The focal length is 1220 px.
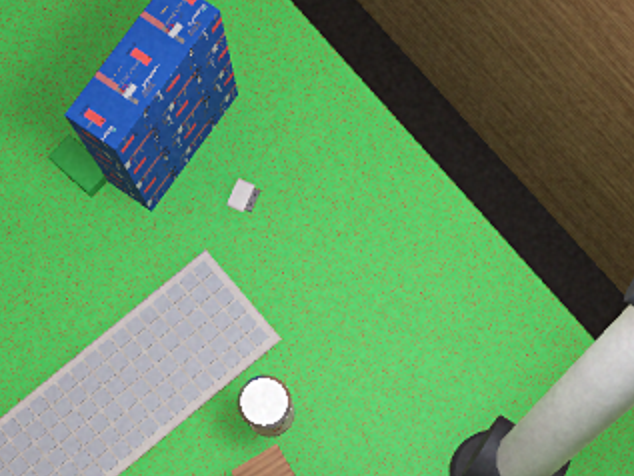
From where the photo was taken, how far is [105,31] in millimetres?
1414

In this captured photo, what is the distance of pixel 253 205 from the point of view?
1.357m

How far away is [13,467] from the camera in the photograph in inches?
50.65

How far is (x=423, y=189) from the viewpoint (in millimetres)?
1368

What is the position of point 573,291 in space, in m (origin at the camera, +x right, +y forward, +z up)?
(0.449, 2.153, -0.094)

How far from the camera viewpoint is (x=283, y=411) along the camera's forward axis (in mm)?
1181

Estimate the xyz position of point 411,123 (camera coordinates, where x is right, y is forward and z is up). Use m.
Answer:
(0.169, 2.225, 0.207)

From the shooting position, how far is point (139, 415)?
129.8 centimetres

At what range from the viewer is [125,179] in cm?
126.7

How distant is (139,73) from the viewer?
115.2cm

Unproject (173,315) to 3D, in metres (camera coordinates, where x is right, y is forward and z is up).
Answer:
(-0.156, 1.322, -0.084)

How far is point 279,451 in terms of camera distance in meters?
1.250
